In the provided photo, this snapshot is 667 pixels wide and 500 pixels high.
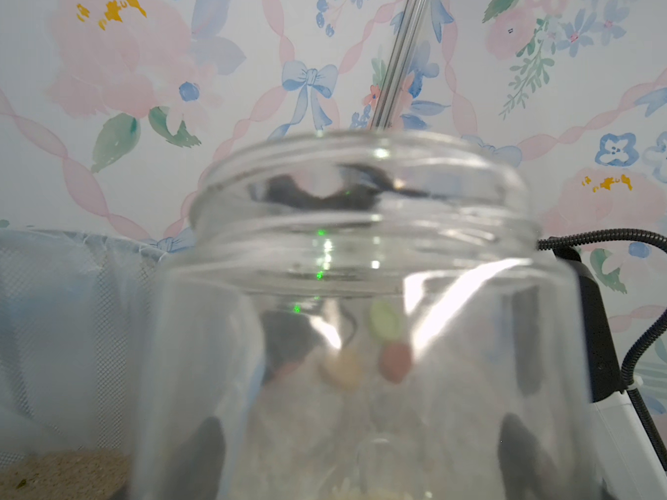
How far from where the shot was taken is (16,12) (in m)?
0.373

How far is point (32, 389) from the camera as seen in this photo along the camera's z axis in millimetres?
315

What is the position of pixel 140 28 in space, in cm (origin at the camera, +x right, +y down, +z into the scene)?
(-24.7, -27.1, 44.6)

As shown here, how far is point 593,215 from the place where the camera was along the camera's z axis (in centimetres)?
58.1

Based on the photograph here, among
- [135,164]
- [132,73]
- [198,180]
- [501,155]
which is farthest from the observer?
[501,155]

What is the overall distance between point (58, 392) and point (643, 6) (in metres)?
0.900

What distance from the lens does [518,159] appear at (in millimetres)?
652

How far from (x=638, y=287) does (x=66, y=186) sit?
0.929 m

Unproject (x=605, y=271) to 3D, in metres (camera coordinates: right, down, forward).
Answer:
(0.516, 0.038, 0.586)

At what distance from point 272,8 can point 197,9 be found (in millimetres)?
123

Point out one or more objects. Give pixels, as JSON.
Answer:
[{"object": "clear open jar", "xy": [361, 255]}]

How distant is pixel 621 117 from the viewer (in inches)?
20.62

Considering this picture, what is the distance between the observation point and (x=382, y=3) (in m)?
0.680

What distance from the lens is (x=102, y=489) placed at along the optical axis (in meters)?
0.352

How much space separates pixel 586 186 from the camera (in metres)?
0.578

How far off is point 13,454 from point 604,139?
2.867 feet

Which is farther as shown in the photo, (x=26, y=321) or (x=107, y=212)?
(x=107, y=212)

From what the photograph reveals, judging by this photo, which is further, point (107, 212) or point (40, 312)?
point (107, 212)
